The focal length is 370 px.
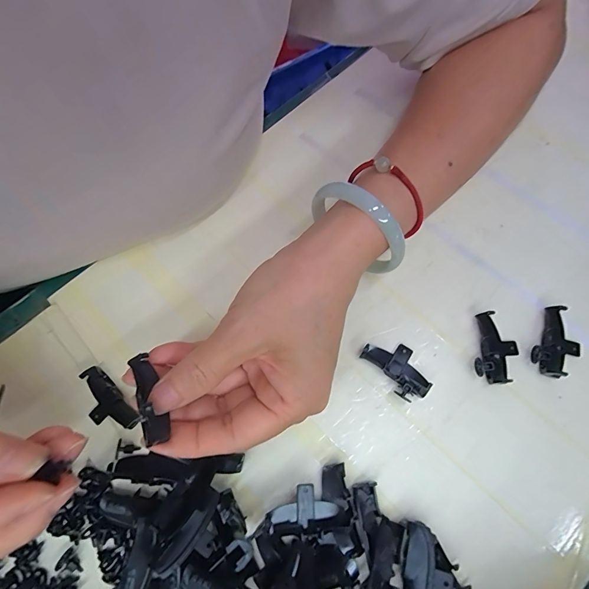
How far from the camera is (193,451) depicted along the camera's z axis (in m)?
0.168

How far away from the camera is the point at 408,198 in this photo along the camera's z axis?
19.4 centimetres

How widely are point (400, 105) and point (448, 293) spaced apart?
0.508 feet

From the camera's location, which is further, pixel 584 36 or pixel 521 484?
pixel 584 36

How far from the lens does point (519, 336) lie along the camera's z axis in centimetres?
21.9

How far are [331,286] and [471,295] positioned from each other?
0.373ft

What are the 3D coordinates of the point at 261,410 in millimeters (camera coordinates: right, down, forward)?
(-15, 54, 170)

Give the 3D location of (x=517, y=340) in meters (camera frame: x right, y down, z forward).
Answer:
(0.134, 0.027, 0.219)

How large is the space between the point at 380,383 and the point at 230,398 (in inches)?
3.43

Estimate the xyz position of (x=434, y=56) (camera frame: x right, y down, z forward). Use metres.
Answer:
(0.085, -0.145, 0.222)

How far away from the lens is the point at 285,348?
0.164 meters

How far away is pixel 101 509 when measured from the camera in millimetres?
189

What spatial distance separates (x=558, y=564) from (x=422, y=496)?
0.069 metres

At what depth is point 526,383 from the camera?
21.0 cm

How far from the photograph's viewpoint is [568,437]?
0.199m

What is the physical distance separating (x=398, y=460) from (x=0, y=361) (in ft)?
0.801

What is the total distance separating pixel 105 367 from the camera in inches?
8.80

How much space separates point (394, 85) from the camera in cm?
29.5

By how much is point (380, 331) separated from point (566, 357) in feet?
0.355

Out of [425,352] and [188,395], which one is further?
[425,352]

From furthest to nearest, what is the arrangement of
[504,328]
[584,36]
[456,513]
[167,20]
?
[584,36]
[504,328]
[456,513]
[167,20]

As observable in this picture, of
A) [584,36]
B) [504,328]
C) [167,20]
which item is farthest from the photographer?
[584,36]

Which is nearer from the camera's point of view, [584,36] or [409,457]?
[409,457]
